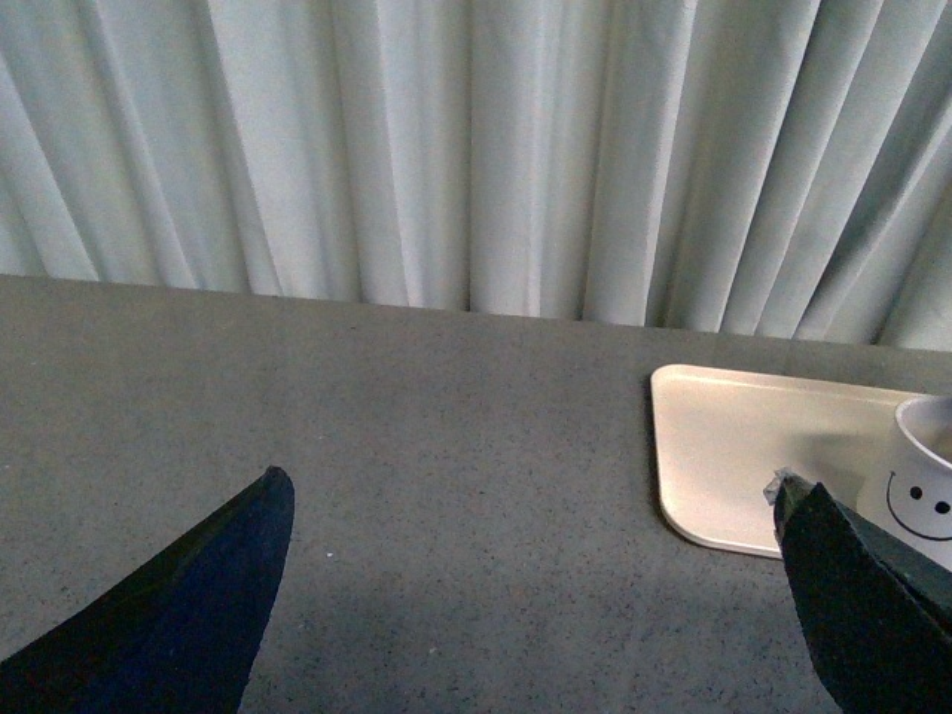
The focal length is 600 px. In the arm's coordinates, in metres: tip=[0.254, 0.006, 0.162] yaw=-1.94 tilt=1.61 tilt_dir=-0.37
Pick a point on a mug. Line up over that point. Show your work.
Mug: at (908, 497)
Spot straight below the gripper: below the image
Gap right in the image ≈ 0.271 m
Gap up in the image ≈ 0.209 m
Image right, in the arm's axes = (cos(yaw), sin(yaw)) = (cos(-1.94), sin(-1.94)) = (-0.361, -0.933)
Image up, in the arm's axes = (-sin(yaw), cos(yaw)) = (0.933, -0.361)
Move = gap right * image right + gap up * image up = 0.271 * (-0.361, -0.933) + 0.209 * (0.933, -0.361) = (0.097, -0.328) m
Target = tip + move = (0.254, 0.006) + (0.097, -0.328) = (0.351, -0.322) m
Length of the move = sqrt(0.097^2 + (-0.328)^2) = 0.342 m
Lined up to begin with (within 0.02 m)? 0.342 >= 0.02, so no
